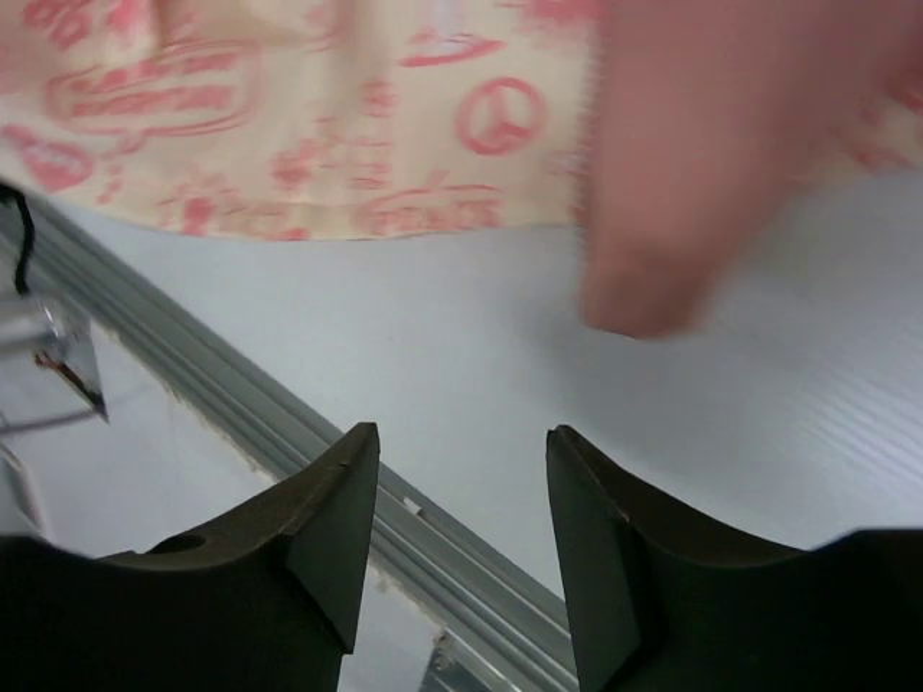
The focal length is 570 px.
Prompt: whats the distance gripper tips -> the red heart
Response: Roughly 183 millimetres.

